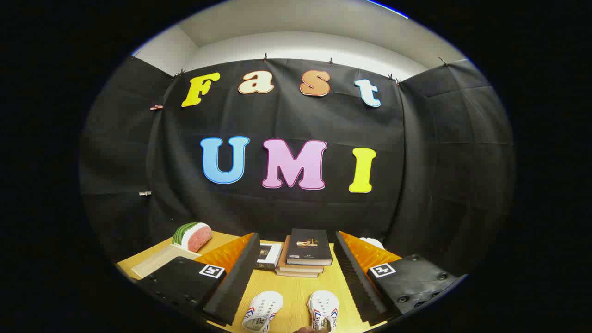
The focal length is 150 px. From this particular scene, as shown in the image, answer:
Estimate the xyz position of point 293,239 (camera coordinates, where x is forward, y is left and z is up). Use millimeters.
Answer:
(596, 27, -330)

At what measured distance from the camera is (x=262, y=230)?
885 millimetres

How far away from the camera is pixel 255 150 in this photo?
0.851 metres

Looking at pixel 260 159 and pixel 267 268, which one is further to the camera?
pixel 260 159

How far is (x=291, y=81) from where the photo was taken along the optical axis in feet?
2.680

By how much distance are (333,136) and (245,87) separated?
68.1cm

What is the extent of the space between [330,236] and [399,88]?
1.382 metres

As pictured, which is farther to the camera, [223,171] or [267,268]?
[223,171]

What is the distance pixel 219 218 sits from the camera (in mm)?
860

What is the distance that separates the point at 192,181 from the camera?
0.830 metres

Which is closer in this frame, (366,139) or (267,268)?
(267,268)

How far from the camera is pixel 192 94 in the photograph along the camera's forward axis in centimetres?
77.4

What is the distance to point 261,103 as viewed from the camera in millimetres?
822

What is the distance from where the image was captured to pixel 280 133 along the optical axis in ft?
2.772

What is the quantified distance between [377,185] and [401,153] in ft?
1.030

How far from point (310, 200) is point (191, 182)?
2.613 feet

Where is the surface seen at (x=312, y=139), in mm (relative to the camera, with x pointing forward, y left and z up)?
(852, -70, 218)

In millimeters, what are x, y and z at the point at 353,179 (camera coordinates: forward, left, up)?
(881, -323, -46)

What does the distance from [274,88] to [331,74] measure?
409mm

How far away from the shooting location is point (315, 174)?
0.873m

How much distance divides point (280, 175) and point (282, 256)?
0.518m
